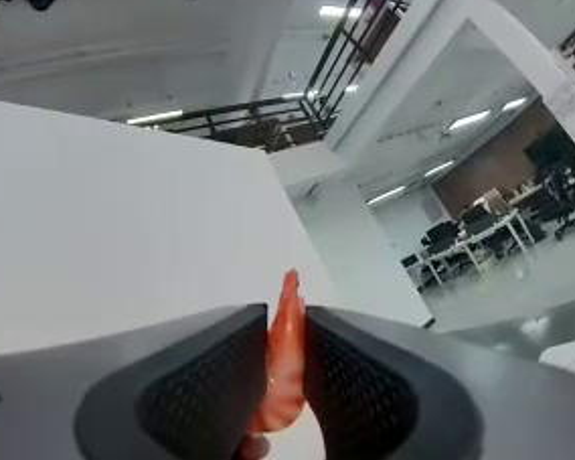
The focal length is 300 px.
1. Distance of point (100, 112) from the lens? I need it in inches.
About 207.6 in.
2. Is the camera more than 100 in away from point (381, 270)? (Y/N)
Y.
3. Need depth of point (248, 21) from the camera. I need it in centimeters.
Looks like 452.6 cm.
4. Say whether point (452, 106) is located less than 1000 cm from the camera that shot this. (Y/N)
Y.
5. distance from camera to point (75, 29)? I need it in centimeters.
About 343.5 cm.
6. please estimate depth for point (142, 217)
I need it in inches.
Depth: 48.9 in.
